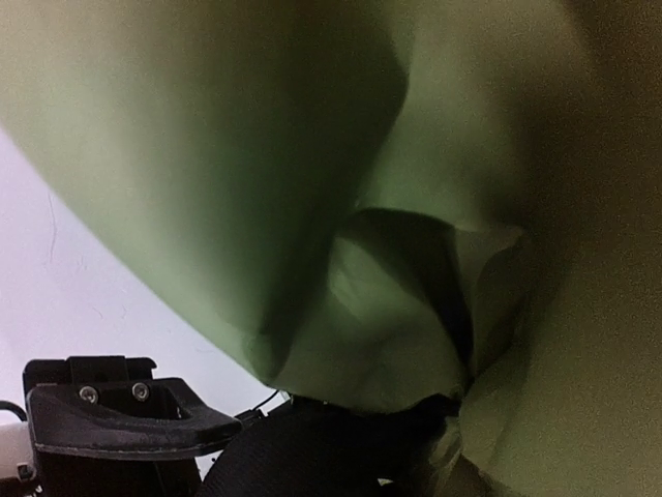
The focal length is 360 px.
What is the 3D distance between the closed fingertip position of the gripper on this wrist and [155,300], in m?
0.579

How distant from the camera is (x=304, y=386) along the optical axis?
7.2cm

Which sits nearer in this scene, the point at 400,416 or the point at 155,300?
the point at 400,416

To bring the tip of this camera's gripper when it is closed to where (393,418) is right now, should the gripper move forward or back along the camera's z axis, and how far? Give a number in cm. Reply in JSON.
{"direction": "back", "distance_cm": 2.1}

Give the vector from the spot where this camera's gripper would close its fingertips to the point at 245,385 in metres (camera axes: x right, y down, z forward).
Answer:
(-0.163, 0.231, 0.596)

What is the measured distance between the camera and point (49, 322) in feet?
1.632

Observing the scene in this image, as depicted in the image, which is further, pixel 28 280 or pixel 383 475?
pixel 28 280

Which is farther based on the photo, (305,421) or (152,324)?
(152,324)

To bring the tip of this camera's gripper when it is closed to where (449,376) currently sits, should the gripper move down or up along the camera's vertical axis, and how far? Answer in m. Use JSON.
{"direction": "up", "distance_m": 0.025}

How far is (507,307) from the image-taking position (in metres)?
0.062

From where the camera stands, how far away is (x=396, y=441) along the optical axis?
0.232 ft

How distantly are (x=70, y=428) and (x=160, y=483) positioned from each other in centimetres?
5.8

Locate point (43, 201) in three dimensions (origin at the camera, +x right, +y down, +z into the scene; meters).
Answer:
(-0.477, -0.082, 0.477)

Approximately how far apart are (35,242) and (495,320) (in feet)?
2.205

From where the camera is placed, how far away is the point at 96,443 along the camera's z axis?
7.5 cm

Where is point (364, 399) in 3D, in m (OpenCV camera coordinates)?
(0.009, 0.033, 0.073)

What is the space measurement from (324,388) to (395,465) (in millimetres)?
25

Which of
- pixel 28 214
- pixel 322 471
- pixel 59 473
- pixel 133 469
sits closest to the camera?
pixel 322 471

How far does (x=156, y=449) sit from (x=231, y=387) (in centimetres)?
66.3

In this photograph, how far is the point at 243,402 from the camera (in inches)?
27.10

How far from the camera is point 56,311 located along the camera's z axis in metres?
0.504

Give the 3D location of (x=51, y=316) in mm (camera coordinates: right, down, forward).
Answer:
(-484, 119, 499)

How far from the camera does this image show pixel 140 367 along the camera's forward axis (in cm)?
15.1

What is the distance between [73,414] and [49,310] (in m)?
0.589

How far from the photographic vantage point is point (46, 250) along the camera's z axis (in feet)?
1.597

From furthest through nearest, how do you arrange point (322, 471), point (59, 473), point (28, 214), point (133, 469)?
point (28, 214)
point (133, 469)
point (59, 473)
point (322, 471)

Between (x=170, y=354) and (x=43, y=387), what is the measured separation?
0.575 meters
